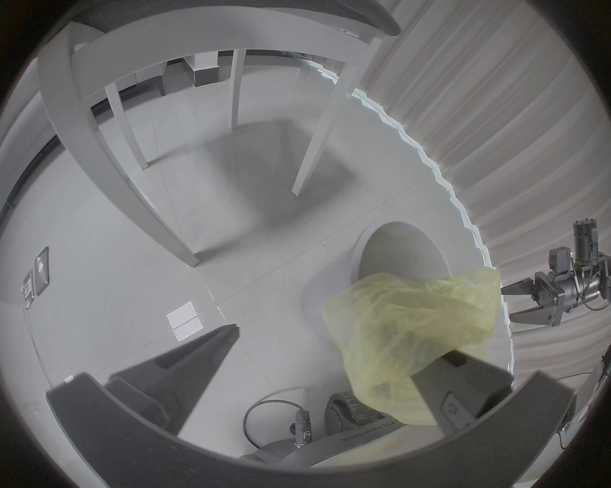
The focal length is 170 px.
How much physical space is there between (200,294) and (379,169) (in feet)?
2.623

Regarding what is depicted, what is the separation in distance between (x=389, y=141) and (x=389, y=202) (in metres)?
0.567

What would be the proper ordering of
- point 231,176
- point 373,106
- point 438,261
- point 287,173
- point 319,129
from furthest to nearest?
point 373,106
point 287,173
point 231,176
point 319,129
point 438,261

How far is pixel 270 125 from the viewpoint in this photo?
0.559 m

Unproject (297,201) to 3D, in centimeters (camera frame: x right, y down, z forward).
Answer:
(-2.4, -12.3, 46.4)

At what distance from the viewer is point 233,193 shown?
412mm

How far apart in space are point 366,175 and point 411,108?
3.078 feet

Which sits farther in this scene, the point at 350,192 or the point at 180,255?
the point at 350,192

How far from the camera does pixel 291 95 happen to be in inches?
28.45

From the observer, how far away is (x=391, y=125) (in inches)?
39.86

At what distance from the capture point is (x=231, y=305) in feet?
1.050

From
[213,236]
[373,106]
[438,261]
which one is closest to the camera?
[438,261]

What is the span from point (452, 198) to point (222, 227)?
55.03 inches

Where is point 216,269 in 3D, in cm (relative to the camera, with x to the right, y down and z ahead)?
(-19.8, 5.6, 33.6)

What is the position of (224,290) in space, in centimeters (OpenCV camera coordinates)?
(-17.5, 10.1, 32.6)

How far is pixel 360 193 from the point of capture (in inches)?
22.07

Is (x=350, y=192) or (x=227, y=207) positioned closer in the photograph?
(x=227, y=207)

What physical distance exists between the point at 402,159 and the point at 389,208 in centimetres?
49.1

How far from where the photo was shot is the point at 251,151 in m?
0.482

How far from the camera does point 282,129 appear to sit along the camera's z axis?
1.869 feet

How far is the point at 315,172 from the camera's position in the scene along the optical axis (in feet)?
1.738

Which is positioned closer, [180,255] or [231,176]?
[180,255]

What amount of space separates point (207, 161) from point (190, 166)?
0.054 metres
